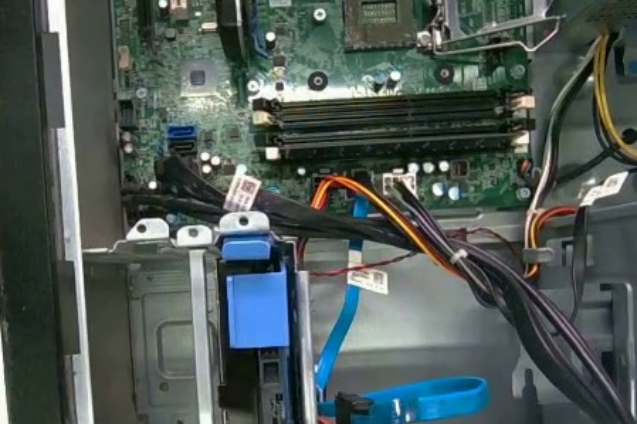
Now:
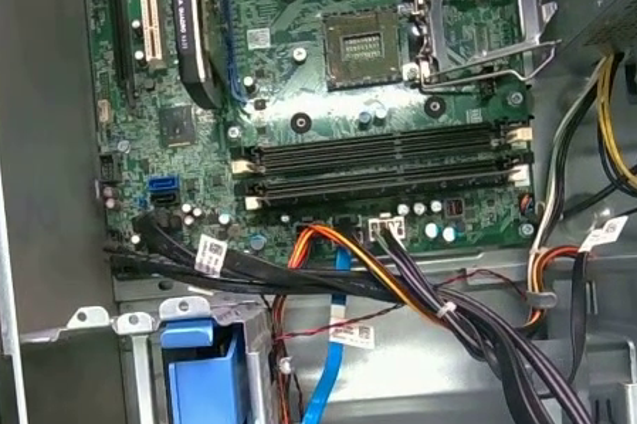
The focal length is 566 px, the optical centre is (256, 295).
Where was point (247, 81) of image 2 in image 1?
[269, 36]
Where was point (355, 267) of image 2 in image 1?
[373, 215]
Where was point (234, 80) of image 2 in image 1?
[258, 34]
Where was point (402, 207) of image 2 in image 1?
[412, 166]
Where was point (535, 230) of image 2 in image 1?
[532, 193]
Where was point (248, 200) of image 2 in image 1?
[268, 150]
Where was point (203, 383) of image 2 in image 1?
[259, 296]
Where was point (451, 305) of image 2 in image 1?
[463, 252]
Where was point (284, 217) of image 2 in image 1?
[300, 170]
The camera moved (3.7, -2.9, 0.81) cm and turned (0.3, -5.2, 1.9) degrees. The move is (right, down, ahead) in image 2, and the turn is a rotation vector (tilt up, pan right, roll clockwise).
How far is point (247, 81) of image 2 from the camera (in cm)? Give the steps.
In image 1: (269, 36)
Lens distortion: small
Without the rotation = (269, 36) rotated by (-0.3, 5.2, -1.9) degrees = (312, 37)
Shift in x = 312 − 247 = 65 px
Pixels from centre = 312 − 256 = 56 px
Depth = (focal length × move right − pixels from centre × move ahead) / shift = (566 × 3.7 − 56 × 0.81) / 65 = (2094.2 − 45.36) / 65 = 2048.84 / 65 = 31.5 cm
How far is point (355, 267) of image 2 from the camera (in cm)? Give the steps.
In image 1: (373, 215)
Lens distortion: small
Without the rotation = (373, 215) rotated by (-0.3, 5.2, -1.9) degrees = (425, 211)
Shift in x = 425 − 355 = 70 px
Pixels from centre = 425 − 256 = 169 px
Depth = (focal length × move right − pixels from centre × move ahead) / shift = (566 × 3.7 − 169 × 0.81) / 70 = (2094.2 − 136.89) / 70 = 1957.31 / 70 = 28.0 cm
